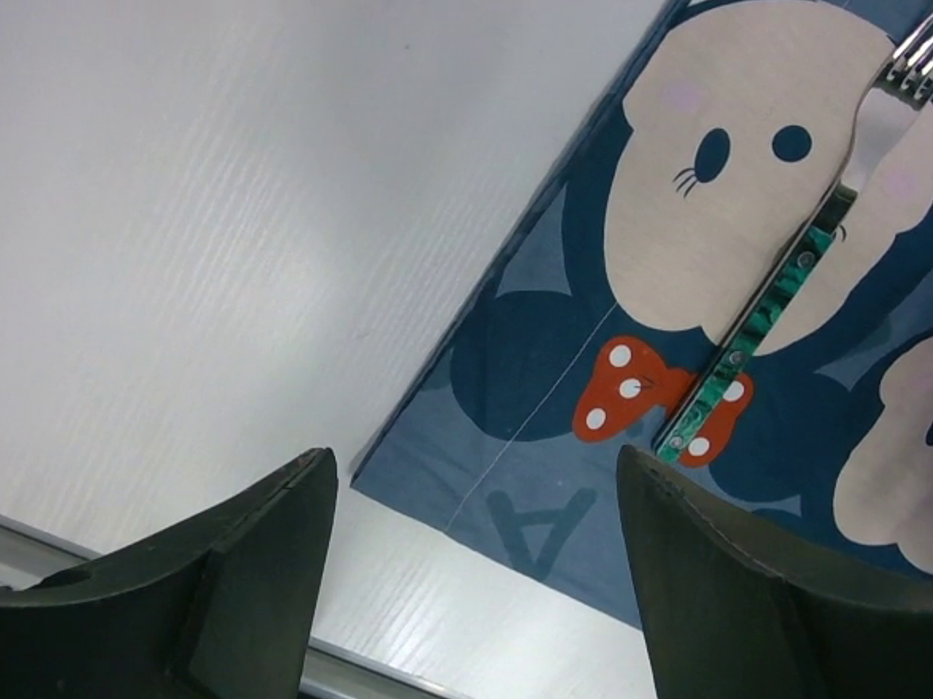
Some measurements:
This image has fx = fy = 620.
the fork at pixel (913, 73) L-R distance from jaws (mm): 159 right
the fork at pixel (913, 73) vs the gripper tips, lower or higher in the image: higher
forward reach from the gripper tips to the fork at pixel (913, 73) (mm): 150
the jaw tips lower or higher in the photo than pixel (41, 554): higher
